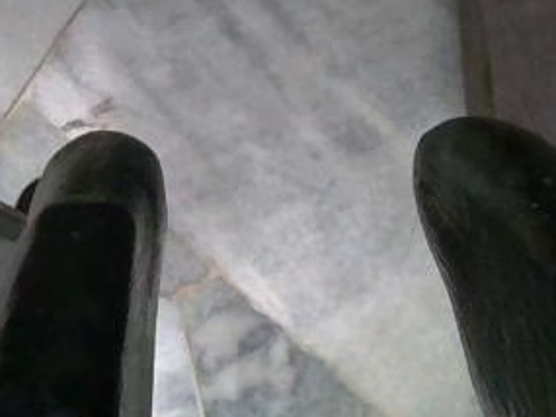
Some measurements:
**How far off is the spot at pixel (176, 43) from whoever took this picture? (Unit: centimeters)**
Roughly 63.8 cm.

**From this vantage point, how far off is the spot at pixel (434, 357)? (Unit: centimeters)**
Roughly 70.2 cm.

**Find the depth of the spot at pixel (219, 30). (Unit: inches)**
Roughly 25.3 in.

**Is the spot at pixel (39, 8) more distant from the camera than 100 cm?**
No.

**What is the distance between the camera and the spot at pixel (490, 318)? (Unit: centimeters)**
Roughly 8.5 cm.

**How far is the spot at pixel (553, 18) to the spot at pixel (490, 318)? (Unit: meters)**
Roughly 0.313 m.

